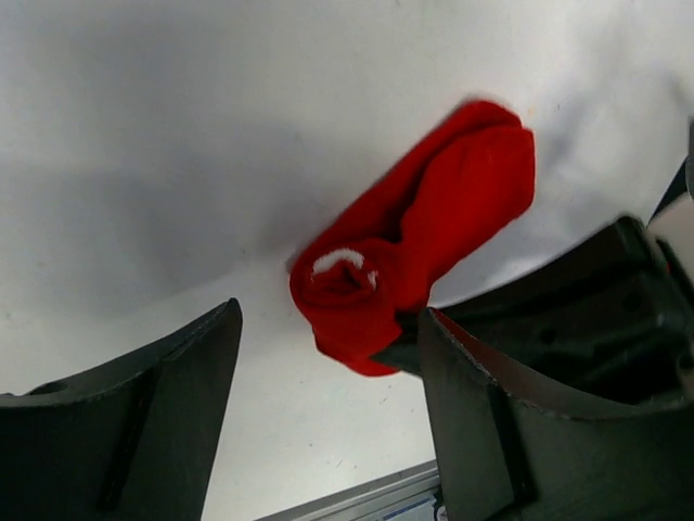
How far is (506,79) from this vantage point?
0.19 m

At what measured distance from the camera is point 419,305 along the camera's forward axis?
0.20 meters

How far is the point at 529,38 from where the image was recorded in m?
0.18

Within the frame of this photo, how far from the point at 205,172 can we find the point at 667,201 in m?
0.38

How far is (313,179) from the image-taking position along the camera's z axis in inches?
6.44

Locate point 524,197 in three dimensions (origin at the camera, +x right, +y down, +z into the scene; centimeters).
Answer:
(9.5, -3.5, 22.4)

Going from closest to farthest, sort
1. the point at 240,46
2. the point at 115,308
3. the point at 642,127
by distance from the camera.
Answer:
the point at 240,46 < the point at 115,308 < the point at 642,127

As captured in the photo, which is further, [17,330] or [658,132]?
[658,132]

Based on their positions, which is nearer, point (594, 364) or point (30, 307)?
point (30, 307)

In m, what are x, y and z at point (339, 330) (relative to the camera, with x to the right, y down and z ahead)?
(-0.002, 0.029, 0.183)

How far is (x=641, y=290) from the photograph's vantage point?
15.6 centimetres

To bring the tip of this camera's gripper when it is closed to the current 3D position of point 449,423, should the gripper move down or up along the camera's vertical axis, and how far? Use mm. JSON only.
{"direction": "down", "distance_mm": 22}

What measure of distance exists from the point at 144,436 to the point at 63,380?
0.063 feet

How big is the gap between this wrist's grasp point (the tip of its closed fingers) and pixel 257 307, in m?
0.05

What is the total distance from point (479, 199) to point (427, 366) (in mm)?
106

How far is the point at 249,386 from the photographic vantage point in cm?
21.4

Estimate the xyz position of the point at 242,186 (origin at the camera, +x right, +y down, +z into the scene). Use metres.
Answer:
(-0.036, -0.027, 0.149)

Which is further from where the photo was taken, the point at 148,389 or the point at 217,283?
the point at 217,283

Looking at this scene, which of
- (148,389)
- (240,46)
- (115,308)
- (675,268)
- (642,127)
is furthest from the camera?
(642,127)

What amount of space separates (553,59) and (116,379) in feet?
0.71

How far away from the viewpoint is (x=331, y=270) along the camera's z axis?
180mm

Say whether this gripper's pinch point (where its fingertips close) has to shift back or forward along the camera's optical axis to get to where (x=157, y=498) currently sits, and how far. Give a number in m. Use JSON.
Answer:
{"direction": "back", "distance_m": 0.063}

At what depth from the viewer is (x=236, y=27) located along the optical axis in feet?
0.39

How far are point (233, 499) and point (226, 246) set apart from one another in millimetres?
193

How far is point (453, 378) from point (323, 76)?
104 millimetres

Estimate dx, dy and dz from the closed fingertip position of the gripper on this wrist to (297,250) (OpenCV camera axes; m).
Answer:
(-0.014, -0.023, 0.030)

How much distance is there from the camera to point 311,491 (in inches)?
12.67
